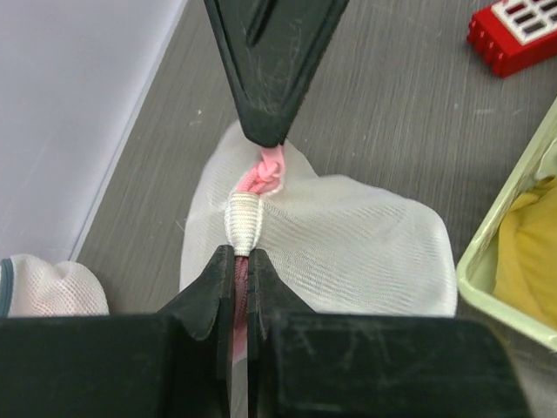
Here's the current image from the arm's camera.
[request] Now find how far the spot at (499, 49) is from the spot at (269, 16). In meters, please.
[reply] Around 0.32m
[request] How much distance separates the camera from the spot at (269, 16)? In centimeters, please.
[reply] Around 13cm
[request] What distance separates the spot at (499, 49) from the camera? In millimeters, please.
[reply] Around 364mm
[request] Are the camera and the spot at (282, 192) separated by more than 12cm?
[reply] Yes
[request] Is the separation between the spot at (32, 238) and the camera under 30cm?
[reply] No
